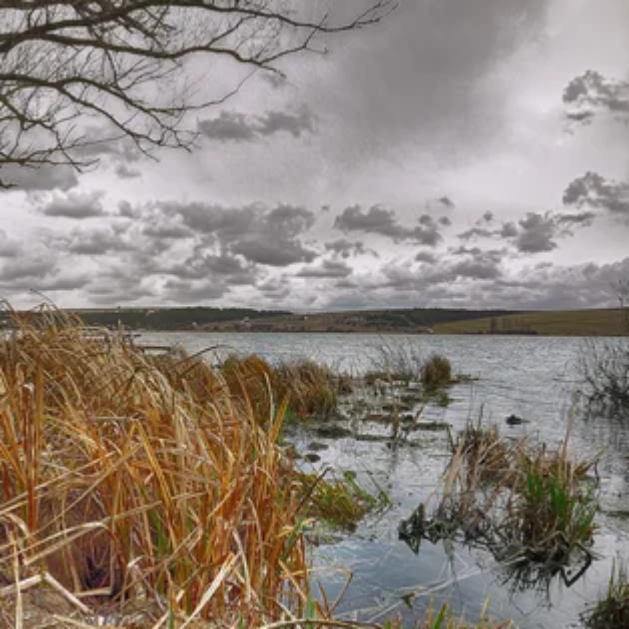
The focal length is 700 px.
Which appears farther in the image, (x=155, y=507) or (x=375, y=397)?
(x=375, y=397)

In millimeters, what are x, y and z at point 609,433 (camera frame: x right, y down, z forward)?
(5748, 2425, 14780)

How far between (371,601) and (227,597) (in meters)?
2.77

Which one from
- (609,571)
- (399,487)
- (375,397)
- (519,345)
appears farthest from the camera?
(519,345)

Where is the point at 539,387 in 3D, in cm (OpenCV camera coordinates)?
(749, 258, 2511)

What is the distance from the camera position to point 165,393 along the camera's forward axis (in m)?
3.16

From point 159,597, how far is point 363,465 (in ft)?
25.4

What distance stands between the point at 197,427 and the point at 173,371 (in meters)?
1.35

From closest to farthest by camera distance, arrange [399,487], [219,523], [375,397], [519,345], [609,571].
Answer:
[219,523], [609,571], [399,487], [375,397], [519,345]

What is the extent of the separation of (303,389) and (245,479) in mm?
11818

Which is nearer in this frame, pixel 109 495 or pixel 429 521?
pixel 109 495

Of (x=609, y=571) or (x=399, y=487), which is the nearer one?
(x=609, y=571)

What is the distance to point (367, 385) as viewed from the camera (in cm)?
1978

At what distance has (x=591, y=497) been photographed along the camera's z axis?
25.9ft

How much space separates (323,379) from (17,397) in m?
13.3

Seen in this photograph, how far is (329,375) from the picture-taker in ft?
57.2

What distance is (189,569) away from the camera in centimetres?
230

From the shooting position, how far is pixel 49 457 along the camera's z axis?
251 centimetres

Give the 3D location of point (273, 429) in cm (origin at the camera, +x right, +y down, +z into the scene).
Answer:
(-19, 52, 314)

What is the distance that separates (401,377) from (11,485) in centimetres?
1906

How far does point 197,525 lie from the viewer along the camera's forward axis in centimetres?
239

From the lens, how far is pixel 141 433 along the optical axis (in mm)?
2402

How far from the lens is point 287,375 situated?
49.5 ft
